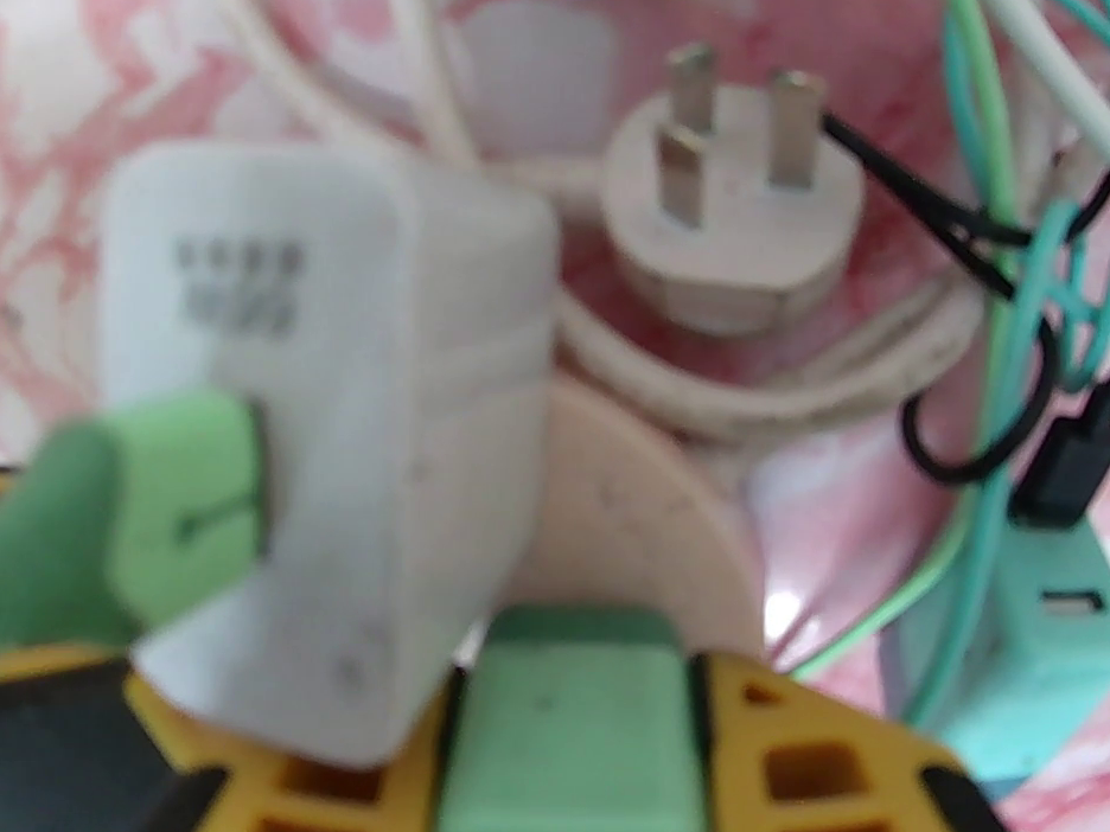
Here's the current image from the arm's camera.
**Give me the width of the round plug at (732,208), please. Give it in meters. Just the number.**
0.035

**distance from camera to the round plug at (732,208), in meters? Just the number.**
0.103

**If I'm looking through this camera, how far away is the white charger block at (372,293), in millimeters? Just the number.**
52

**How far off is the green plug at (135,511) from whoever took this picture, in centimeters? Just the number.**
4.7

